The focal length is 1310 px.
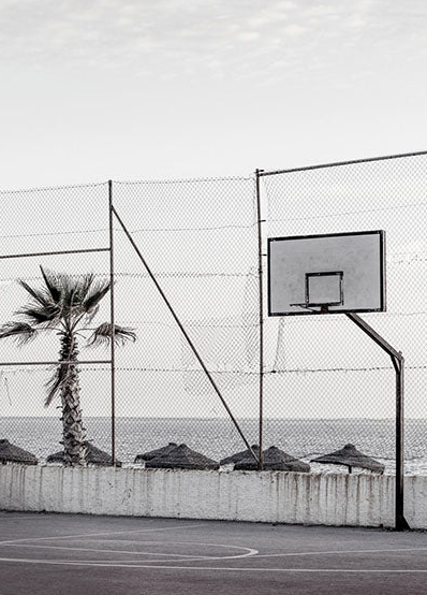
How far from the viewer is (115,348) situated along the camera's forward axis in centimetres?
1839

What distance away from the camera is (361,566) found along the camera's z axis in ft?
40.9

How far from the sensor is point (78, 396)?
20.9 m

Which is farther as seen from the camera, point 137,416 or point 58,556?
point 137,416

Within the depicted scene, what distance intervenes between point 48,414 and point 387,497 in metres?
6.03

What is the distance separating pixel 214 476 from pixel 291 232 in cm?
386

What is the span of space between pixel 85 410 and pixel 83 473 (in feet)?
3.70

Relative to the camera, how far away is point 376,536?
15823 mm

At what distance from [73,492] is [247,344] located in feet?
14.3

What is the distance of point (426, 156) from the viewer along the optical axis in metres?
16.0

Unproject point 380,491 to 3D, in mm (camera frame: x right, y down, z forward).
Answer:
(2139, 2483, 16800)

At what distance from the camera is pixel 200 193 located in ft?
55.5

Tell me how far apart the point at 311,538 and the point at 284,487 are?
2126 millimetres

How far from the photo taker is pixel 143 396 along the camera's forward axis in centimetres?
1827

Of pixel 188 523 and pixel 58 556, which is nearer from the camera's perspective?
pixel 58 556

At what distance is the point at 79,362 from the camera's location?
1879 cm

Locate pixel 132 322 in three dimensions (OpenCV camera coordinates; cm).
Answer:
(-111, 35, 1793)

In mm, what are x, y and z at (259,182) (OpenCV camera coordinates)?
(595, -1505, 17110)

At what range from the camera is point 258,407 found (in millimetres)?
17016

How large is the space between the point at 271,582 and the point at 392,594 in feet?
3.96
